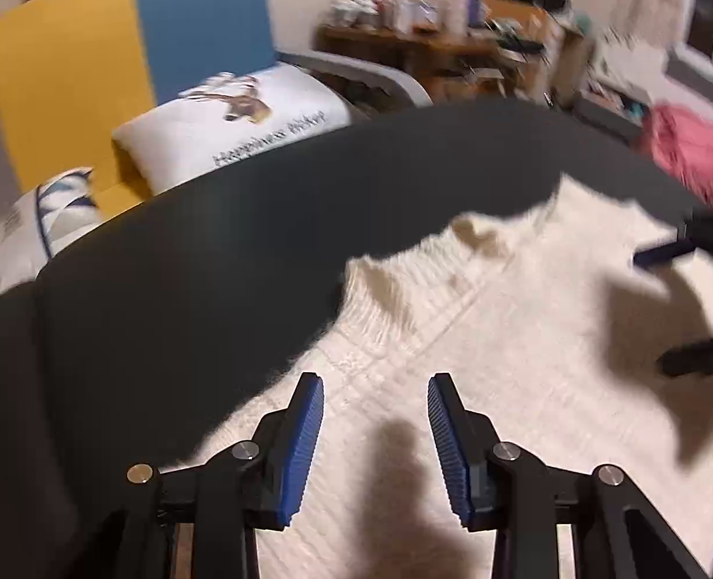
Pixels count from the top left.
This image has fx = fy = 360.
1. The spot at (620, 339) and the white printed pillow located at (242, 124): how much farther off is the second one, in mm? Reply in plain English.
Estimated 467 millimeters.
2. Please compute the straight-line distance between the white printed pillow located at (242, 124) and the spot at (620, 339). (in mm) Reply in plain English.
About 719 millimeters.
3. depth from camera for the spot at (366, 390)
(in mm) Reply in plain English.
That's 174 millimeters.
